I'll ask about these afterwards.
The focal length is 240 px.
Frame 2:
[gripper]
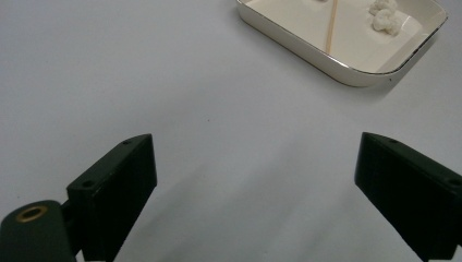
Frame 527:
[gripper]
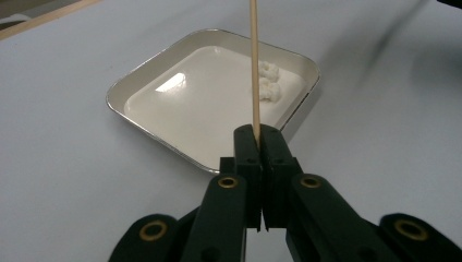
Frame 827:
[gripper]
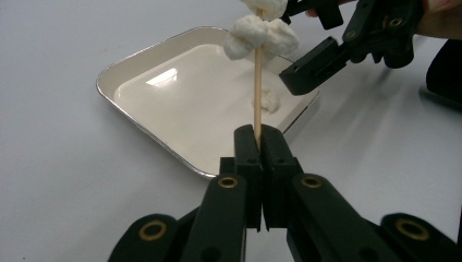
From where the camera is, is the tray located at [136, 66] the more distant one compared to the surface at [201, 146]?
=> yes
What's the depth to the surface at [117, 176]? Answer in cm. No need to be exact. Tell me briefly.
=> 15 cm or so.
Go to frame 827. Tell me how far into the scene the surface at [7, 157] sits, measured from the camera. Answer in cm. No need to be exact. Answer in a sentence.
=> That's 16 cm.
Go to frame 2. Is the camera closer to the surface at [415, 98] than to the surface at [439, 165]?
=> no
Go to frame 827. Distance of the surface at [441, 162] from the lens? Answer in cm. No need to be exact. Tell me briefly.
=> Depth: 19 cm.
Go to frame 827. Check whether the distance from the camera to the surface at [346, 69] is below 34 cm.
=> yes
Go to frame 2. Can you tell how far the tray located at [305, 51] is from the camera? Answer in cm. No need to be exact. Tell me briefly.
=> Maybe 17 cm.
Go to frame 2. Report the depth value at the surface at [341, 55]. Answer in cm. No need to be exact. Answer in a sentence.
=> The surface at [341, 55] sits about 19 cm away.
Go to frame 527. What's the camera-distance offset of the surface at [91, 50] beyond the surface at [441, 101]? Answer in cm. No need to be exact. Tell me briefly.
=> Around 8 cm deeper.
